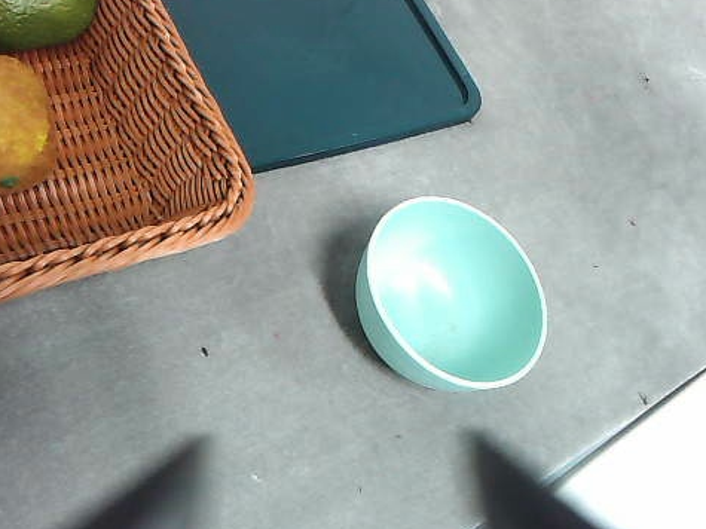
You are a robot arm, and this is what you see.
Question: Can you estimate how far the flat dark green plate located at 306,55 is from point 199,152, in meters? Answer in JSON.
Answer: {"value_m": 0.171}

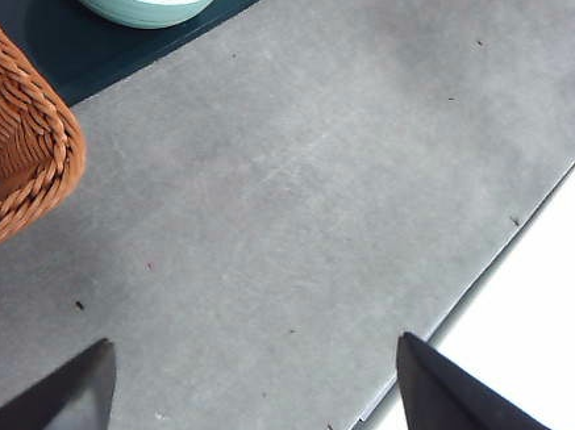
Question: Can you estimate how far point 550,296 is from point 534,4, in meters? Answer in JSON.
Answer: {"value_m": 0.285}

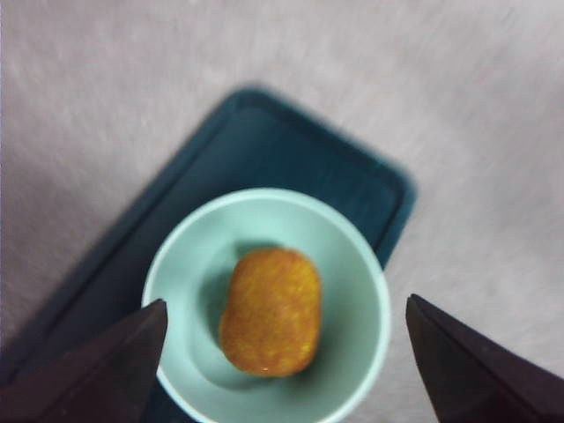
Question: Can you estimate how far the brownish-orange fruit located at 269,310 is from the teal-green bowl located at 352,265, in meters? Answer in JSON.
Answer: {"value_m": 0.055}

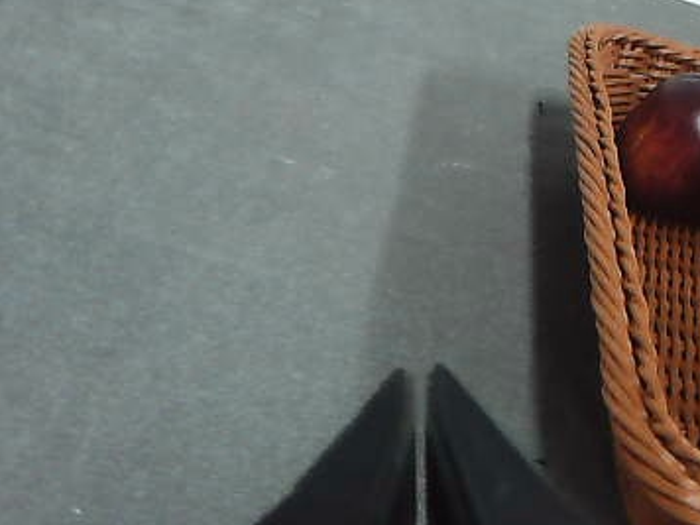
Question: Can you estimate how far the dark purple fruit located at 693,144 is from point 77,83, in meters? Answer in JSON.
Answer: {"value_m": 0.258}

